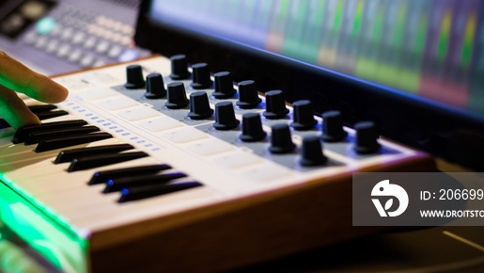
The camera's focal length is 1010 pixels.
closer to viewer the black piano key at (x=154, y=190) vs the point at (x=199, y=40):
the black piano key at (x=154, y=190)
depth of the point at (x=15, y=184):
54 centimeters
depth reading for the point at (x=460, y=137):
53 centimeters
